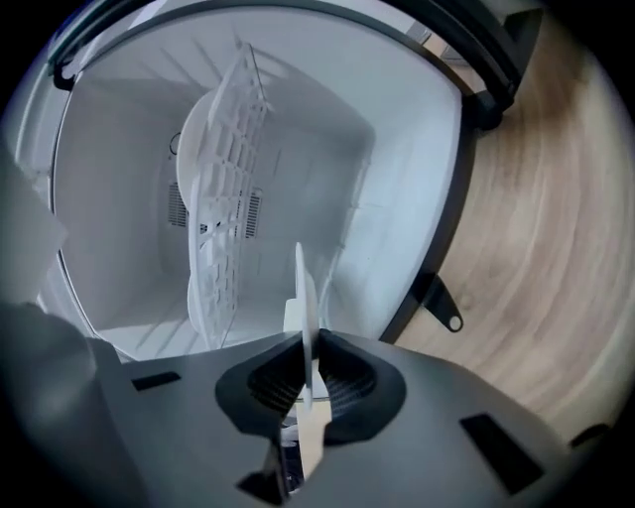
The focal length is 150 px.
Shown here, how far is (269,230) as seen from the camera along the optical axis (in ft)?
0.921

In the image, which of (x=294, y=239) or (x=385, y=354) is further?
(x=294, y=239)

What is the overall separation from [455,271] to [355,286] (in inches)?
4.19

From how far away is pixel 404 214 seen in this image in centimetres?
11.5

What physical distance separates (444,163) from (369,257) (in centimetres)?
11.0

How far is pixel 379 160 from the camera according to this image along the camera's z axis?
0.158 meters

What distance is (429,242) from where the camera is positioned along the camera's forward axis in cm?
9.5

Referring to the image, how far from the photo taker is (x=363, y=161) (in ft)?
0.648

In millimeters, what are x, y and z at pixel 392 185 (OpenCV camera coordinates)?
(75, -73, 132)

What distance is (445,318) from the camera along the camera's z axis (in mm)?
92

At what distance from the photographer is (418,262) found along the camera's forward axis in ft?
0.330

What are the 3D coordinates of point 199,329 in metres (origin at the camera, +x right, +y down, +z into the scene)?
(-0.138, 0.085, 0.139)

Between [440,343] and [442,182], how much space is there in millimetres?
137

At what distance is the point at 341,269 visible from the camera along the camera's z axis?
0.220m

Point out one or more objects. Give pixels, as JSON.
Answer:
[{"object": "white wire shelf", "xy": [223, 189]}]

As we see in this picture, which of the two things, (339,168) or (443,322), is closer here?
(443,322)

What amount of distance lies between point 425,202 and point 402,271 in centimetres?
5.6

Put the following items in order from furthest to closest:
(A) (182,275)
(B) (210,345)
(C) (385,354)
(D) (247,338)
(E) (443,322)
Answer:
(A) (182,275), (D) (247,338), (B) (210,345), (E) (443,322), (C) (385,354)
